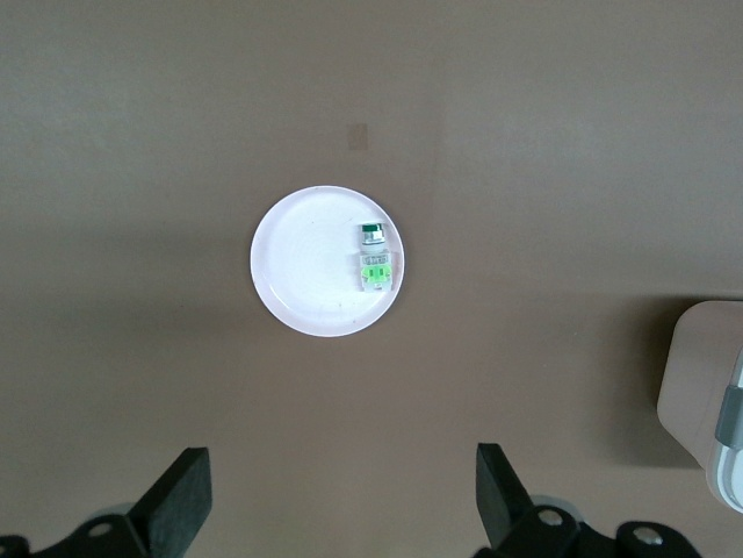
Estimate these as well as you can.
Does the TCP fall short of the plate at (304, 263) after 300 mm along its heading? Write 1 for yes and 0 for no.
1

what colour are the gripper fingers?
black

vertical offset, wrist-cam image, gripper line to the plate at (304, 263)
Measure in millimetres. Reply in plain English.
The TCP, moving up or down in the tool frame to center on the plate at (304, 263), needs to go 53 mm up.

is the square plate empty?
It's round, and it isn't empty.

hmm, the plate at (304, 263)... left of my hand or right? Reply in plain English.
The plate at (304, 263) lies to the gripper's left.

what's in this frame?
A small bottle with a green label lies on a round white plate on a brownish surface, with part of a pale container at the right edge and two black gripper fingers at the bottom.

